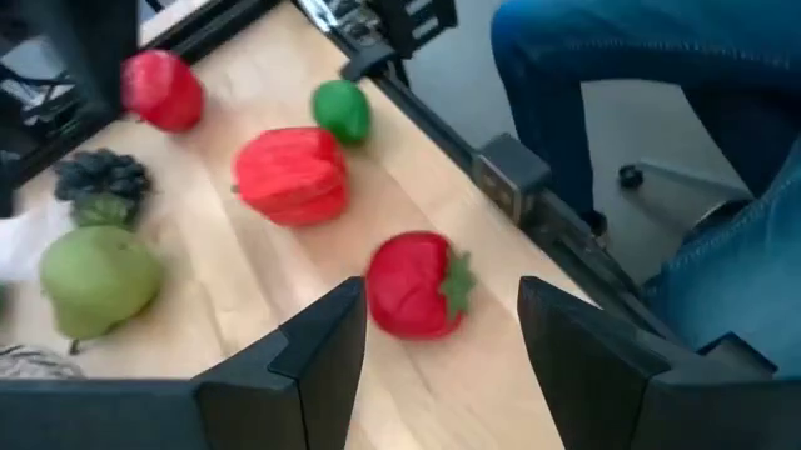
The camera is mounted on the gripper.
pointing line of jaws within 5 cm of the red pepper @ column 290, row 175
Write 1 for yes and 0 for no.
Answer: 0
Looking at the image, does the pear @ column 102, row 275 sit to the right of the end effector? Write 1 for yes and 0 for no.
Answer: 0
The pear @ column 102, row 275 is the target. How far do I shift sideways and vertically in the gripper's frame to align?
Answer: left by 24.1 cm, down by 8.2 cm
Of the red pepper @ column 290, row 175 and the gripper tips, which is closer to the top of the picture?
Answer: the red pepper @ column 290, row 175
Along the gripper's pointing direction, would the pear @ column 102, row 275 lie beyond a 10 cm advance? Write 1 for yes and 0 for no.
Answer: 1
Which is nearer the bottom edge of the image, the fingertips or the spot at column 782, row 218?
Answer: the fingertips
